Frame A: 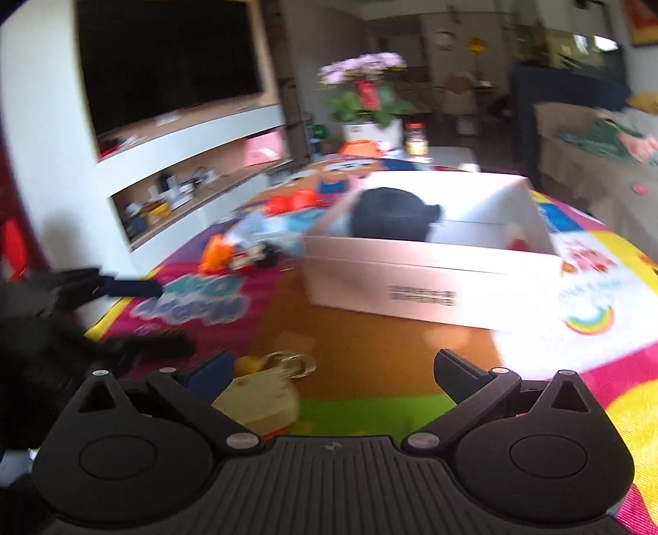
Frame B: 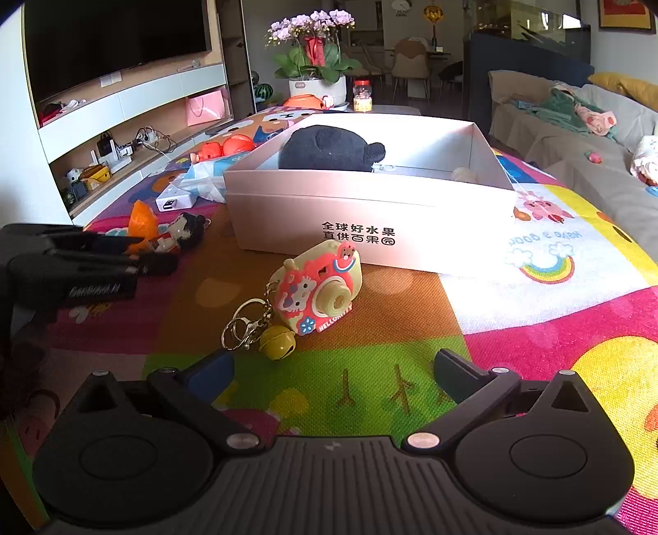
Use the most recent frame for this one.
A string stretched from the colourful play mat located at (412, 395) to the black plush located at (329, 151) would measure 0.2 meters.
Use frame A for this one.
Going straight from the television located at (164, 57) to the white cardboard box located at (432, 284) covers 2.2 meters.
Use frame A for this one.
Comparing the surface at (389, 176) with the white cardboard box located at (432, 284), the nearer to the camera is the white cardboard box located at (432, 284).
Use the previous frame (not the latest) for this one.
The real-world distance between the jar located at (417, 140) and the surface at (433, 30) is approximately 4.4 meters.
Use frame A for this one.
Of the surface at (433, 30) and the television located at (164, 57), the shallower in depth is the television located at (164, 57).
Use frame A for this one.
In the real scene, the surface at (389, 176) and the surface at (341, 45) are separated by 4.4 meters, point to point.
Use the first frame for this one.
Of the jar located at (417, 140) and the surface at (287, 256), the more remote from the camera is the jar located at (417, 140).
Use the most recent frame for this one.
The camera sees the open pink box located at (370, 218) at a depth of 0.2 meters.
